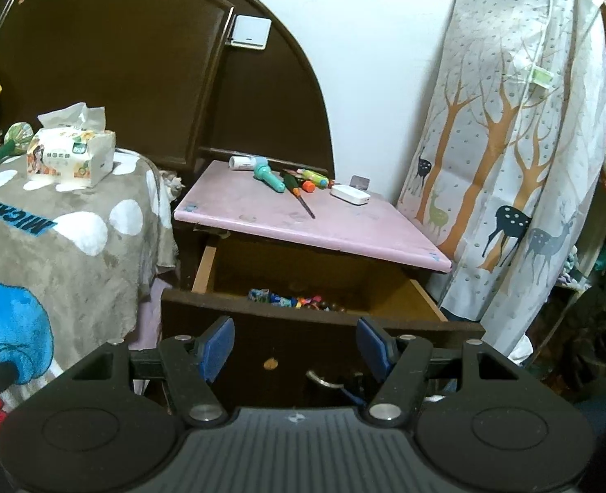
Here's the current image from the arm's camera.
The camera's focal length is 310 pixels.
camera to point (380, 218) distance pls
(Unit: cm) Reply in plain English.
I'd estimate 63.0 cm.

At which pixel can you see the pink tabletop, and how far away, in cm?
(299, 221), 49.3 cm

